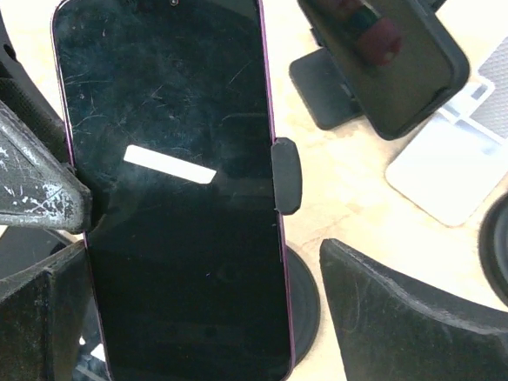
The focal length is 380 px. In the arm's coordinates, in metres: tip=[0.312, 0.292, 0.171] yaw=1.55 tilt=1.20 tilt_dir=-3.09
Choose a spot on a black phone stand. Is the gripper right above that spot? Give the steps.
Black phone stand: at (334, 108)
Where the gripper would land: (208, 246)
Offset right in the image ~ 0.077 m
Offset up in the image ~ 0.142 m
Image right, in the arm's axes = (cos(yaw), sin(yaw)) = (cos(1.55), sin(1.55)) = (0.021, 1.000)
Image up, in the arm's axes = (-sin(yaw), cos(yaw)) = (-1.000, 0.021)
Move = offset right * image right + offset up * image up = 0.077 * (0.021, 1.000) + 0.142 * (-1.000, 0.021) = (-0.140, 0.080) m
Goal = tip + move = (0.312, 0.292) + (-0.140, 0.080) = (0.172, 0.372) m
Distance to move = sqrt((-0.140)**2 + 0.080**2) = 0.161 m
Lined up (within 0.02 m)? 0.161 >= 0.02, so no
